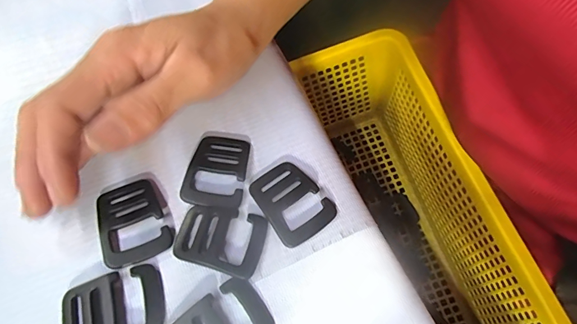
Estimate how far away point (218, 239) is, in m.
0.20
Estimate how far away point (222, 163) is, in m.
0.21
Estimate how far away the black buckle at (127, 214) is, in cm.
20.3
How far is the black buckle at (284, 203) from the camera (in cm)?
21.1
